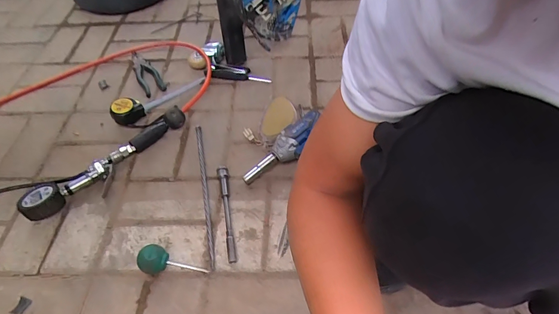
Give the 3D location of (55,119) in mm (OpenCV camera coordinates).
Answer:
(-540, -92, 830)

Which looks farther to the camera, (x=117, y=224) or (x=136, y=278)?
(x=117, y=224)

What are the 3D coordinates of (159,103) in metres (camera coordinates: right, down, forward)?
(-0.288, -0.128, 0.822)

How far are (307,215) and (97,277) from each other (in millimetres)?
448

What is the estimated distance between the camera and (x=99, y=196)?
687 mm

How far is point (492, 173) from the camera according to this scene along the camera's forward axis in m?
0.198

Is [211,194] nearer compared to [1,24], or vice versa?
[211,194]

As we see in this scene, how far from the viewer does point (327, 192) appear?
0.344 meters

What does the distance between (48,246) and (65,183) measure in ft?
0.403

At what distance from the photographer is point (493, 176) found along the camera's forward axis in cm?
19.8

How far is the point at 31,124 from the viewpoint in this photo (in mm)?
825

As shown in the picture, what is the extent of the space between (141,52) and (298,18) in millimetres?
456

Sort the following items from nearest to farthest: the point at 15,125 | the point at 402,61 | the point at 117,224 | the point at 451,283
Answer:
1. the point at 451,283
2. the point at 402,61
3. the point at 117,224
4. the point at 15,125

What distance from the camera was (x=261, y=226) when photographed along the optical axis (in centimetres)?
63.6

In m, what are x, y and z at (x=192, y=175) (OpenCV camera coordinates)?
(-0.179, 0.039, 0.707)

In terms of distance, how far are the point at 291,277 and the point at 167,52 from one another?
2.344 feet

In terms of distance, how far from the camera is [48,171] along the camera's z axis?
739 millimetres

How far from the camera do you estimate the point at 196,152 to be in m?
0.735

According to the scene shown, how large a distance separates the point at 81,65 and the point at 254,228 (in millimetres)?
675

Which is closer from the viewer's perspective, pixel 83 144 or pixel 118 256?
pixel 118 256

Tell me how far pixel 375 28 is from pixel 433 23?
1.94 inches

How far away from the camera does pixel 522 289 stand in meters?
0.178

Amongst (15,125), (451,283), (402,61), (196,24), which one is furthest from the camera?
(196,24)
